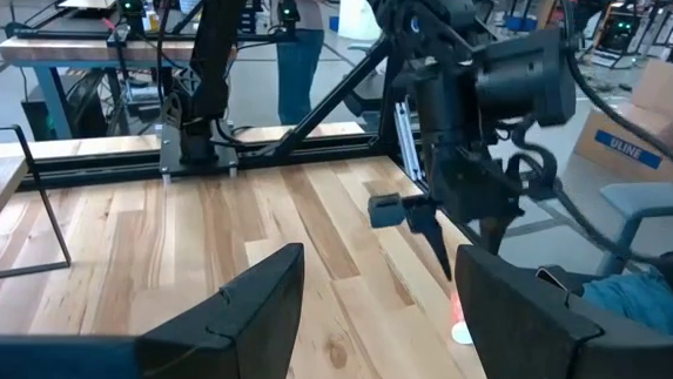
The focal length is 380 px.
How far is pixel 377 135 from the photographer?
79.0 centimetres

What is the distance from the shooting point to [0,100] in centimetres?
285.1

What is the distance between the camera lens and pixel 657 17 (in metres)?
4.513

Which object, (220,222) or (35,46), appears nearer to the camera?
(220,222)

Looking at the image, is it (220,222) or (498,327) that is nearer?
(498,327)

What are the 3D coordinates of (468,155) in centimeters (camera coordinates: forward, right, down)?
(35.0, 12.3, -3.2)

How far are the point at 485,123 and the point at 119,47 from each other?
154.9 cm

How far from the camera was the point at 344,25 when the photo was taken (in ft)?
16.096

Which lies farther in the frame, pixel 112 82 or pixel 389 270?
pixel 112 82

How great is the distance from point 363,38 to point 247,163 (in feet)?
15.510

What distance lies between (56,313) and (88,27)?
164.1 centimetres

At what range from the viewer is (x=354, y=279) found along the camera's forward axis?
1.582 ft

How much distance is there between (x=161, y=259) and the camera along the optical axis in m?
0.493

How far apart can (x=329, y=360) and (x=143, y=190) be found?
0.427 m

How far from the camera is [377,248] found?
53.8 cm

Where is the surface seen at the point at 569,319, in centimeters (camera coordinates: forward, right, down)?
(6.3, 4.0, 2.3)

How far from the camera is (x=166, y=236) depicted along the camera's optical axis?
1.746 ft

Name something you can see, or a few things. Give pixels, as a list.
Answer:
- cardboard box [667,116]
